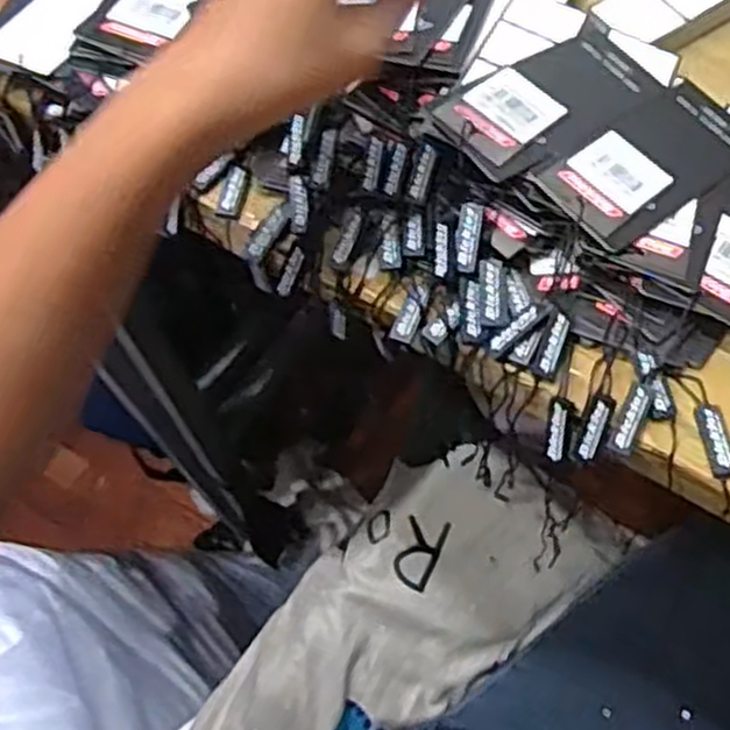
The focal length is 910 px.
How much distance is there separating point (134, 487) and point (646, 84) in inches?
43.94

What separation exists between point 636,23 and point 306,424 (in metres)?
0.897

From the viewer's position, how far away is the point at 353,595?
511 mm

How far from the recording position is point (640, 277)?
35.0 centimetres

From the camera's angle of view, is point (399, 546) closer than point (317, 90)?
No

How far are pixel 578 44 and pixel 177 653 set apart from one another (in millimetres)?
780

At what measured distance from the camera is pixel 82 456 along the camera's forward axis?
1297 mm

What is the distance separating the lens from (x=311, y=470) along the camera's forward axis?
50.29 inches

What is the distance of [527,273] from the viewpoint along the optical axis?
0.369 m

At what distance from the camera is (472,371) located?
364mm

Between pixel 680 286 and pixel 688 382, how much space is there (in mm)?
37

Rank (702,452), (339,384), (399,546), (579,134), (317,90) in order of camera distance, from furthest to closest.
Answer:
(339,384) → (399,546) → (579,134) → (702,452) → (317,90)

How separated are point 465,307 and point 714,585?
23.3 centimetres

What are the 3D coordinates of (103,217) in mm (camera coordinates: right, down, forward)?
(-87, -50, 311)

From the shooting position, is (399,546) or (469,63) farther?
(399,546)

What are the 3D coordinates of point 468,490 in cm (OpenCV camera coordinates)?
(6.0, 7.1, 52.2)

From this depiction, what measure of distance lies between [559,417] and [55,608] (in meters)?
0.613

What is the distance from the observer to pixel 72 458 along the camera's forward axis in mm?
1272

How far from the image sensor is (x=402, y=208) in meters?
0.375

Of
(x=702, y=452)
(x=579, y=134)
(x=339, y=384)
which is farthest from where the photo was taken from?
(x=339, y=384)

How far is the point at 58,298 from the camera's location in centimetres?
32.0

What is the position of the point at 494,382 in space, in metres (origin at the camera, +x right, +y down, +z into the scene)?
(0.052, 0.007, 0.362)
